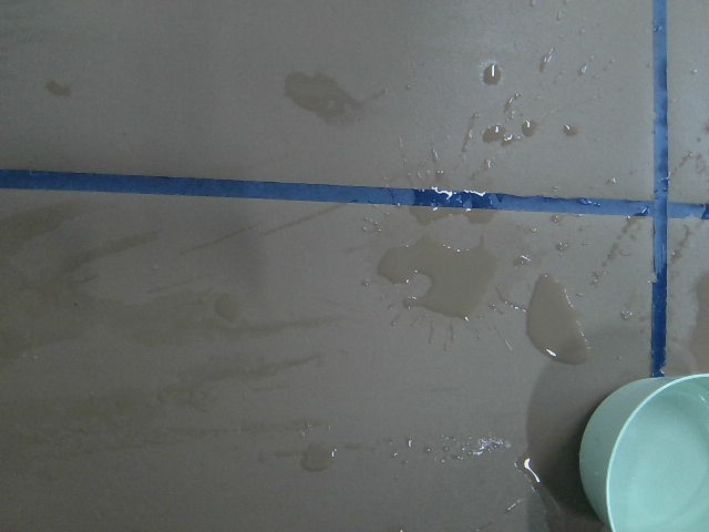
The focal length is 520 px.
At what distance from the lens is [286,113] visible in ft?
0.955

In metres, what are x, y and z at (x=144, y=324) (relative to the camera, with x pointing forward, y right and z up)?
(0.279, -0.114, -0.030)

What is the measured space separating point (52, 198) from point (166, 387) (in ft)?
0.383

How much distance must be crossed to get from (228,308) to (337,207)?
83 mm

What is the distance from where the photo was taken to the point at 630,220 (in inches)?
12.77

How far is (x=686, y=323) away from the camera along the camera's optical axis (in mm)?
330

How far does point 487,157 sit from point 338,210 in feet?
0.316

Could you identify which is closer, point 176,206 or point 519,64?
point 176,206

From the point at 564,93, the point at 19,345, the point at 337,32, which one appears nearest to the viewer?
the point at 19,345

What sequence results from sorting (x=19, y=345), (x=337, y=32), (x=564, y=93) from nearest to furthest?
(x=19, y=345) → (x=337, y=32) → (x=564, y=93)

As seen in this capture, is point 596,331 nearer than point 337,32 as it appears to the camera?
No

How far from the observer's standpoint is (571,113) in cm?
31.8

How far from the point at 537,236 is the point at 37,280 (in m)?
0.283

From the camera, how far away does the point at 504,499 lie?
310mm

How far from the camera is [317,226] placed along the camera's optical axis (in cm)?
29.4

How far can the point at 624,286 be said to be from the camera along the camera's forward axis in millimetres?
323

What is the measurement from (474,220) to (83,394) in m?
0.239

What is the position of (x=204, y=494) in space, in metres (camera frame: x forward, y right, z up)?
(0.283, -0.083, -0.124)

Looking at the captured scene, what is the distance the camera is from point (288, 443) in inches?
11.43

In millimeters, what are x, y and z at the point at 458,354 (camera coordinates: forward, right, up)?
(306, 61, -51)

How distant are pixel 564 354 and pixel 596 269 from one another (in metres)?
0.056

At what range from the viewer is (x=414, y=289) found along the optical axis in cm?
30.2

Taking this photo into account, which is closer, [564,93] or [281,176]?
[281,176]
